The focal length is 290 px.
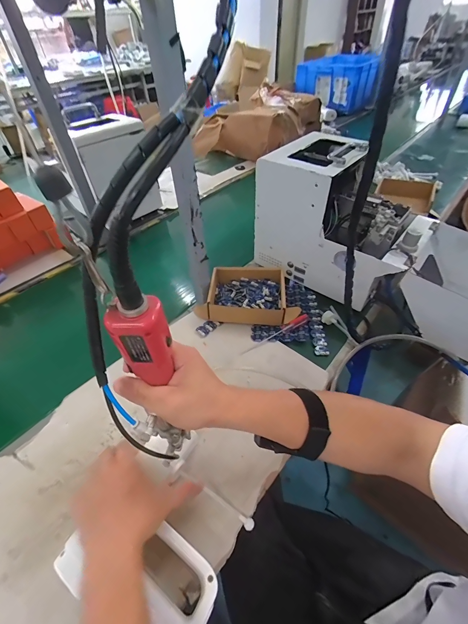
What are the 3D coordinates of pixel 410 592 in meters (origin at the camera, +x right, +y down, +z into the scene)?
(0.250, 0.398, 0.408)

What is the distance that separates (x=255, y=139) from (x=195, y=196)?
2.812 feet

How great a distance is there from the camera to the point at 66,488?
0.424 m

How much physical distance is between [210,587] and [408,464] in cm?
25.3

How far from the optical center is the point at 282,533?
1.700 feet

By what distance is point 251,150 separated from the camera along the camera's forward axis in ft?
4.047

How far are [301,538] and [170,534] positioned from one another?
287 mm

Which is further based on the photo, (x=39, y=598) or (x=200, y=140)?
(x=200, y=140)

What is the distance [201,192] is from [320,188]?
0.708 metres

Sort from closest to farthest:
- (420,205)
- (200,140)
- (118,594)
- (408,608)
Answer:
(118,594) → (408,608) → (420,205) → (200,140)

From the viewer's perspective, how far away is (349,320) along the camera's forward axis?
0.494 m

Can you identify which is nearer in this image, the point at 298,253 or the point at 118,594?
the point at 118,594

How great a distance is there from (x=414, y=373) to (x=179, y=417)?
1440 millimetres

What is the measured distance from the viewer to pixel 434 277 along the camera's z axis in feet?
2.091

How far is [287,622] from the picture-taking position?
1.321 ft

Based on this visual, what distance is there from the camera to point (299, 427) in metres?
0.308

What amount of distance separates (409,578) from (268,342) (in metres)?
0.413

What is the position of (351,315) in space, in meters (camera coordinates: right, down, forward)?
(0.197, 0.006, 0.484)

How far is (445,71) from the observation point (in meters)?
1.907

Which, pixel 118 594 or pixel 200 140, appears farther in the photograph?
pixel 200 140

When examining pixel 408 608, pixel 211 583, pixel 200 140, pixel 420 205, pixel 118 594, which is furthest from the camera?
pixel 200 140

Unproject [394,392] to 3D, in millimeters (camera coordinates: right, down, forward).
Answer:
(765, 384, 1374)

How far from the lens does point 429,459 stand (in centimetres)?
29.4
